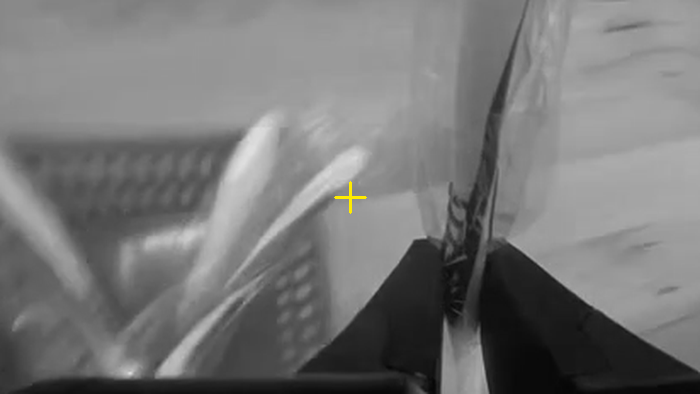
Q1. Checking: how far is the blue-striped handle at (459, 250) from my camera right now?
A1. Roughly 97 mm.

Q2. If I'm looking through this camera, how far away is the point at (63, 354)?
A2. Roughly 200 mm.

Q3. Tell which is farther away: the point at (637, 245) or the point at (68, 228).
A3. The point at (637, 245).

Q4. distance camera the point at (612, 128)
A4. Roughly 313 mm.

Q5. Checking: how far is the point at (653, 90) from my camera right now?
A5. Roughly 330 mm.

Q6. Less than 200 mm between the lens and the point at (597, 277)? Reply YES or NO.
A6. NO.

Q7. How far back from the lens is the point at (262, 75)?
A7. Roughly 265 mm.

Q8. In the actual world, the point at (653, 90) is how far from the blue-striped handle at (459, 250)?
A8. Roughly 301 mm.

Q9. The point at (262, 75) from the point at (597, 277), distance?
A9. Roughly 202 mm.

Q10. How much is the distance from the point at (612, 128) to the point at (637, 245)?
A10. Roughly 71 mm.

